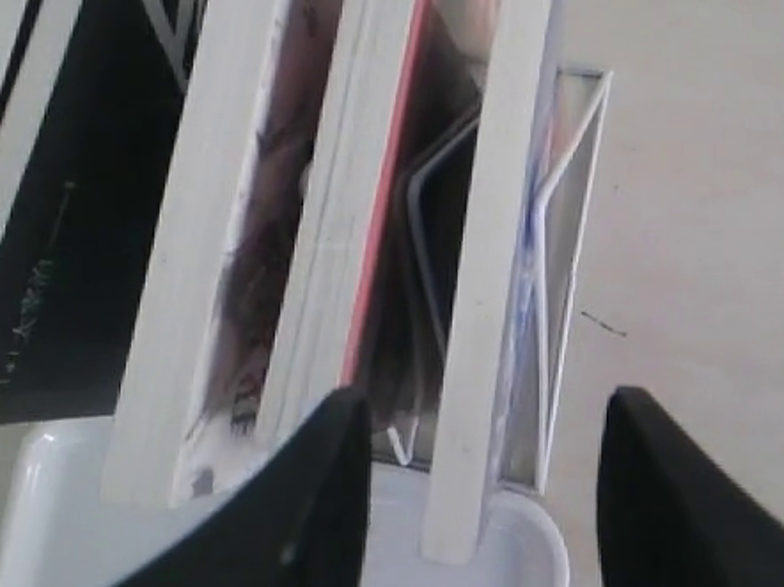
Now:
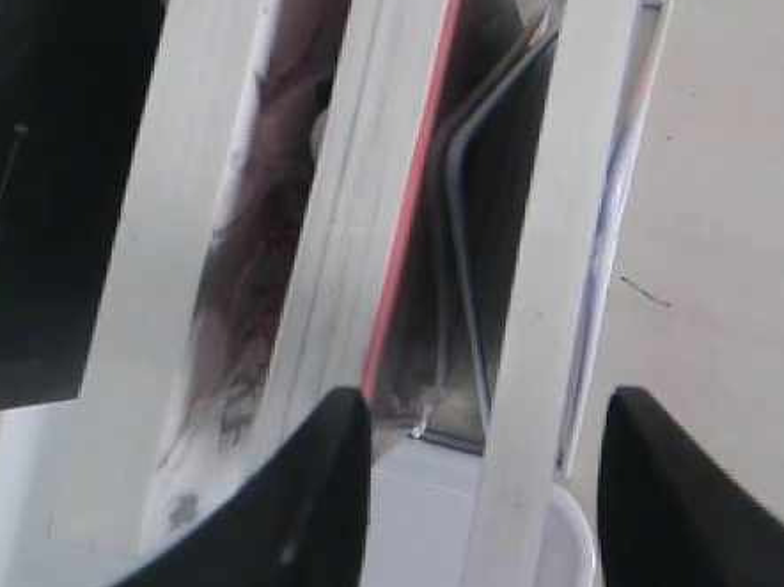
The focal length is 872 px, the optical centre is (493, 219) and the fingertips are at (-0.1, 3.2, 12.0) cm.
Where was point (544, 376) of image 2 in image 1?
[483, 351]
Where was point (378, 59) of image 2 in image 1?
[350, 116]
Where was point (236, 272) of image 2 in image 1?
[243, 288]
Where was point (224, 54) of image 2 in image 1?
[232, 115]
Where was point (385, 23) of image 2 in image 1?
[355, 89]
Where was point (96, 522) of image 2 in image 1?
[135, 486]
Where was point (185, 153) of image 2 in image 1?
[203, 191]
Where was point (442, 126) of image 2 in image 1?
[404, 170]
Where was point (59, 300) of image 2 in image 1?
[95, 327]
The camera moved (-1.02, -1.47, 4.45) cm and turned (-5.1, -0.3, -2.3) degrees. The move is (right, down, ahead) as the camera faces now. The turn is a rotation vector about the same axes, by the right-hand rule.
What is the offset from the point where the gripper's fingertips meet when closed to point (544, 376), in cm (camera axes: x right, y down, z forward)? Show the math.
Same point in image 1: (483, 351)
Lens distortion: small
With the camera's turn undone = (483, 351) rotated by (5.1, 0.3, 2.3) degrees = (484, 272)
Parallax in y = 272 − 376 = -104 px
Pixels from centre = 272 − 219 = 53 px
Depth = (focal length × move down − pixels from centre × move ahead) ÷ parallax = (872 × (-1.47) − 53 × 4.45) ÷ (-104) = (-1281.84 − 235.85) ÷ (-104) = -1517.69 ÷ (-104) = 14.6 cm
Right of the camera = (x − centre x) × depth ÷ focal length = (544 − 493) × 14.6 ÷ 872 = 0.9 cm
Down from the camera = (y − centre y) × depth ÷ focal length = (376 − 219) × 14.6 ÷ 872 = 2.6 cm
From the fingertips = (right, down, depth) − fingertips = (0.9, 2.6, 14.6) − (-0.1, 3.2, 12.0) = (1.0, -0.6, 2.6) cm
Between the fingers? no
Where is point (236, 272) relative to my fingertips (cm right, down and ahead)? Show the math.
Same point in image 1: (243, 288)
Lens distortion: small
With the camera's turn undone = (243, 288) rotated by (5.1, 0.3, 2.3) degrees = (248, 200)
Parallax in y = 200 − 272 = -72 px
Pixels from centre = 200 − 219 = -19 px
Depth = (focal length × move down − pixels from centre × move ahead) ÷ parallax = (872 × (-1.47) − (-19) × 4.45) ÷ (-72) = (-1281.84 − (-84.55)) ÷ (-72) = -1197.29 ÷ (-72) = 16.6 cm
Right of the camera = (x − centre x) × depth ÷ focal length = (236 − 493) × 16.6 ÷ 872 = -4.9 cm
Down from the camera = (y − centre y) × depth ÷ focal length = (272 − 219) × 16.6 ÷ 872 = 1.0 cm
From the fingertips = (right, down, depth) − fingertips = (-4.9, 1.0, 16.6) − (-0.1, 3.2, 12.0) = (-4.8, -2.2, 4.6) cm
Between the fingers? no
